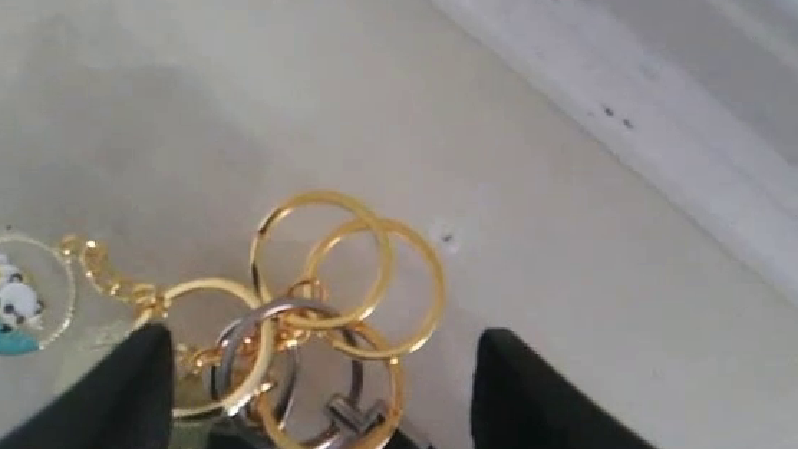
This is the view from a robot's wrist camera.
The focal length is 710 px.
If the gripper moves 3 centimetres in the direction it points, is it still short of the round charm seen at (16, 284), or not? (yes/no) yes
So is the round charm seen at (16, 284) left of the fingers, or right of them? left
